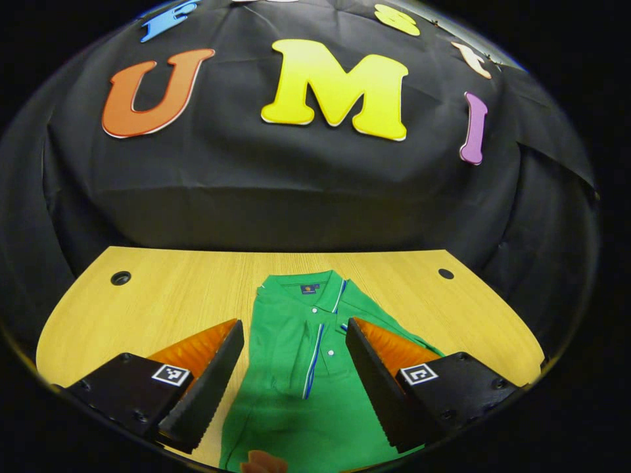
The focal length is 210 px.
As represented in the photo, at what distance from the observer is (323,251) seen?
1.837 feet

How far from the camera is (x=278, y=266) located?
1.582 ft

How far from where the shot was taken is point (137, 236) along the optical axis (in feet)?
1.374

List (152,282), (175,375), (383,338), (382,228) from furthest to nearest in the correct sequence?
1. (382,228)
2. (152,282)
3. (383,338)
4. (175,375)

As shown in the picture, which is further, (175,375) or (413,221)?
(413,221)

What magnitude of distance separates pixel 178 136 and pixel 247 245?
13.77 inches

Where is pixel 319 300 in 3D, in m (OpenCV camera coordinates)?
(0.009, 0.137, 0.380)

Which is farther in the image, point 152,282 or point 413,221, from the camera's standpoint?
point 413,221

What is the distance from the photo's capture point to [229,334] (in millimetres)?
114

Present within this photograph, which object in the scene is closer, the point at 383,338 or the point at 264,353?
the point at 383,338

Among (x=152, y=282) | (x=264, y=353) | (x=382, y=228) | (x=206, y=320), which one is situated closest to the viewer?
(x=264, y=353)

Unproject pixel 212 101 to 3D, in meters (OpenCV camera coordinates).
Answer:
(-0.215, -0.339, 0.328)

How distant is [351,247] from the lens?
0.571m

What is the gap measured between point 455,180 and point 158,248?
2.900ft

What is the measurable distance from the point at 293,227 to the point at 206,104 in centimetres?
39.7

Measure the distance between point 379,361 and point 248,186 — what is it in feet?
1.420

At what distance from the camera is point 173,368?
60 mm

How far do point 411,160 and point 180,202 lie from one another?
58.4cm

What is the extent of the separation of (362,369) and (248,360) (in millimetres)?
202

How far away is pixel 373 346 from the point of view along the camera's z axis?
0.104m

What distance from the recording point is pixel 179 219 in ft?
1.409

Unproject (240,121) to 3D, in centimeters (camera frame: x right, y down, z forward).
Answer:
(-15.4, -27.9, 36.6)

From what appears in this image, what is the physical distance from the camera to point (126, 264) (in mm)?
355
